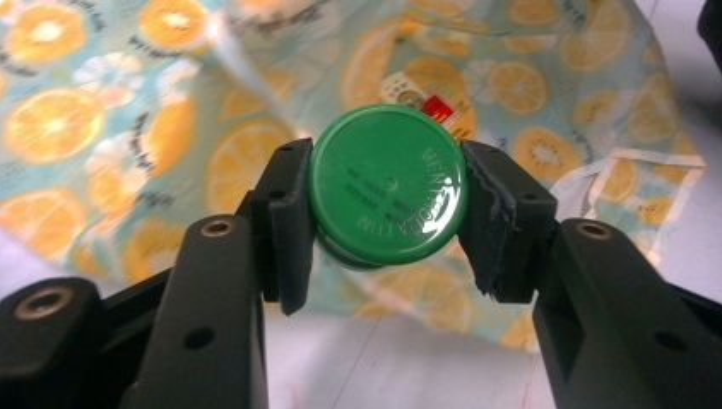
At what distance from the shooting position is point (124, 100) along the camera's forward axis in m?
0.238

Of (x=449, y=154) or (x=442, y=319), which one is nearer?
(x=449, y=154)

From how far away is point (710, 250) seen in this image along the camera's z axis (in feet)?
0.847

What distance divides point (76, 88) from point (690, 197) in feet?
1.419

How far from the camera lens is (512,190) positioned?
0.074 meters

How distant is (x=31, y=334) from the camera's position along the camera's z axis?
0.049 meters

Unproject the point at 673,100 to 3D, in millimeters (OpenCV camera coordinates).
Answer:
(217, -73, 257)

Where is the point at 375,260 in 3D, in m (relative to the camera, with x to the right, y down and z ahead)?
(0.003, 0.012, 0.081)

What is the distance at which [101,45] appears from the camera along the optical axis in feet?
0.812

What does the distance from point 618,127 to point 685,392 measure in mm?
266

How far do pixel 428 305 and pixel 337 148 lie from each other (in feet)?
0.380

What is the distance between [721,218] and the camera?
26.9 centimetres

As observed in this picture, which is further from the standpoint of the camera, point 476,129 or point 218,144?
point 476,129

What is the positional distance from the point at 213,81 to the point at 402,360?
0.700 ft

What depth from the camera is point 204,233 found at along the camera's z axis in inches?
2.79

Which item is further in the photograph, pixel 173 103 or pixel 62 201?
pixel 173 103

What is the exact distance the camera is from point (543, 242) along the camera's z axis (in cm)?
7.4

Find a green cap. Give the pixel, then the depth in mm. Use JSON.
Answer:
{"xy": [389, 197], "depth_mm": 83}
